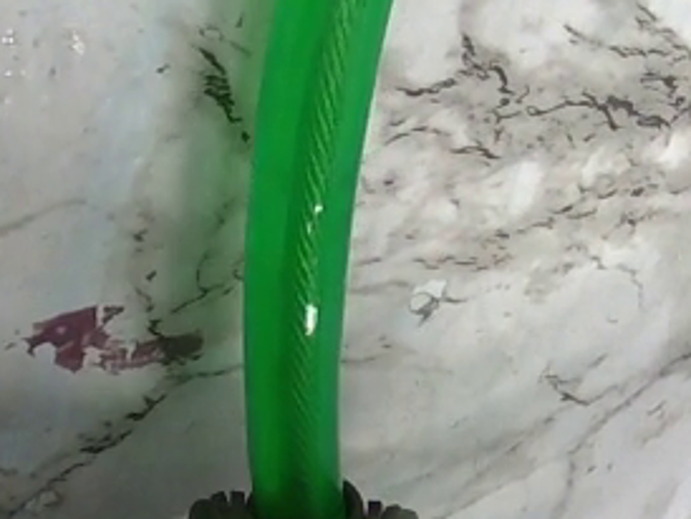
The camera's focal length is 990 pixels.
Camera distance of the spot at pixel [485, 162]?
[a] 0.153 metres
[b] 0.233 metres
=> [a] 0.153 metres
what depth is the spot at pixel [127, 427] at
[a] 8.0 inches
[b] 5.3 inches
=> [b] 5.3 inches
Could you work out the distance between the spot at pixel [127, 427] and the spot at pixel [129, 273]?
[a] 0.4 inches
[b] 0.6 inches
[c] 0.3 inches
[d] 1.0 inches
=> [d] 1.0 inches
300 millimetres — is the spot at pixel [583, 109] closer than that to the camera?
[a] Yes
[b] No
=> [a] Yes
